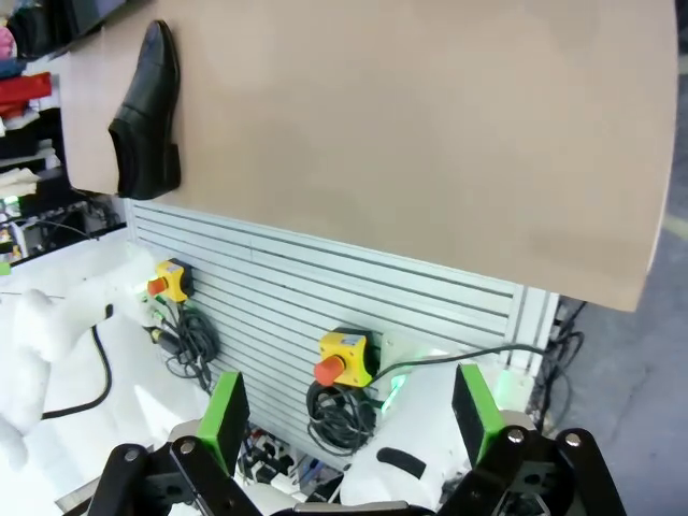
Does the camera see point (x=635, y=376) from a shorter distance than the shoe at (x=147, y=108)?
Nope.
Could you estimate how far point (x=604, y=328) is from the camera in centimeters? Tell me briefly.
Judging by eye, point (x=604, y=328) is 111.0 cm from the camera.
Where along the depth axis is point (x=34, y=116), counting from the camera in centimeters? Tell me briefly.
Point (x=34, y=116) is at a depth of 141.5 cm.
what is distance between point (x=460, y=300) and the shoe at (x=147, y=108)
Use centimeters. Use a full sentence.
The direct distance between point (x=460, y=300) and the shoe at (x=147, y=108) works out to 52.0 cm.
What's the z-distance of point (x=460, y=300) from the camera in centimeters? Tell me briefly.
Along the camera's viewing axis, point (x=460, y=300) is 52.5 cm out.
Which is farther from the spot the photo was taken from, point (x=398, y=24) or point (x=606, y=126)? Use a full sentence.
Of point (x=398, y=24) and point (x=606, y=126), the more remote from the camera is point (x=398, y=24).
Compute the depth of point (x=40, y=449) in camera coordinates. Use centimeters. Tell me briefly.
Point (x=40, y=449) appears at a camera distance of 103.2 cm.
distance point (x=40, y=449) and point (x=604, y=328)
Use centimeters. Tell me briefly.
As the crow flies, point (x=40, y=449) to point (x=604, y=328) is 210.3 cm.
